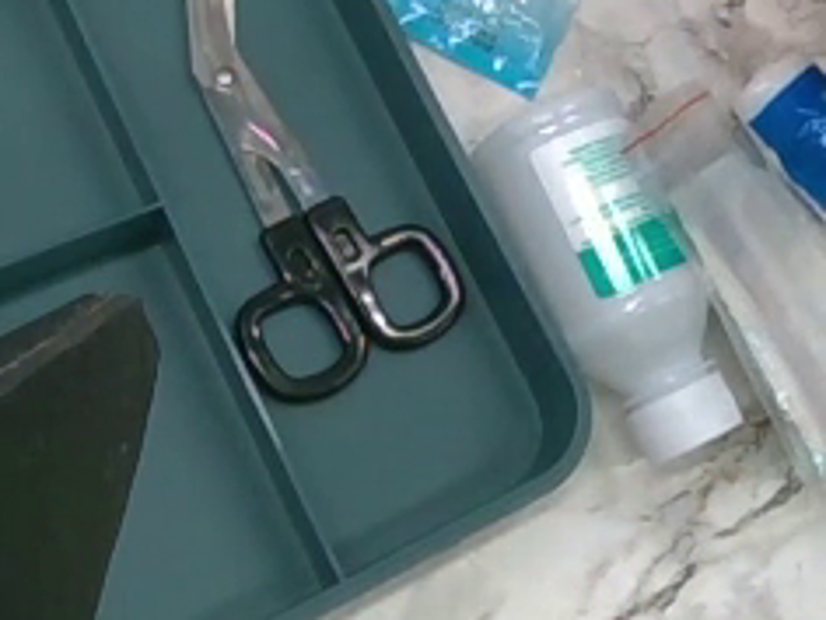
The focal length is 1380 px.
Input: the white bottle at (593, 225) broader than 2.2 in
Write 1 for yes and 0 for no.
Output: 0
Input: How long does the white bottle at (593, 225) measure from end to end?
Output: 3.9 in or so.
